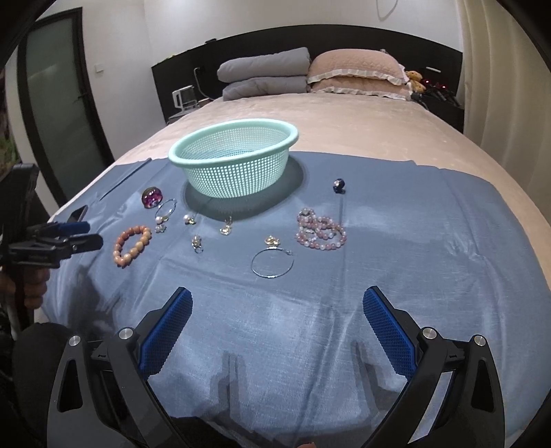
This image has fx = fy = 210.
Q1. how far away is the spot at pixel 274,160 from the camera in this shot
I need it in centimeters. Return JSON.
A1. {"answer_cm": 27.3}

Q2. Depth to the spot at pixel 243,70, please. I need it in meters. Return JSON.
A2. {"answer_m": 1.110}

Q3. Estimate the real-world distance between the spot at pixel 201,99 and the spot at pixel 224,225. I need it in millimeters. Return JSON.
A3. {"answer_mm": 1927}

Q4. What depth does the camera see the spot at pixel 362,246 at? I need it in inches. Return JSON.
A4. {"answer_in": 8.6}

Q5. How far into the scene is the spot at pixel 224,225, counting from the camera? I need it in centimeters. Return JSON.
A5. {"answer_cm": 27.4}

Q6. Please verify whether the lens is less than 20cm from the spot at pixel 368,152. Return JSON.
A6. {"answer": false}

